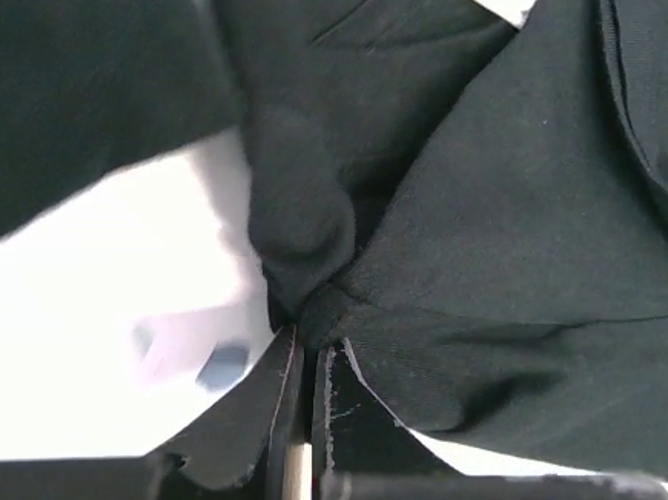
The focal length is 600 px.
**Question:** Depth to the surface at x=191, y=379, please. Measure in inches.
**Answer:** About 5.9 inches

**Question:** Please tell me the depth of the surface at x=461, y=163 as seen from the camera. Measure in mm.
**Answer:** About 155 millimeters

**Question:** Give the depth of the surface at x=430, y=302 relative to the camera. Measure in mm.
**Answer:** About 159 millimeters

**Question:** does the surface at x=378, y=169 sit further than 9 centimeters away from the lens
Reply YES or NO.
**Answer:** YES

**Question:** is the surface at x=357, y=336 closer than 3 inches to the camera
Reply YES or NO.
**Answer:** NO

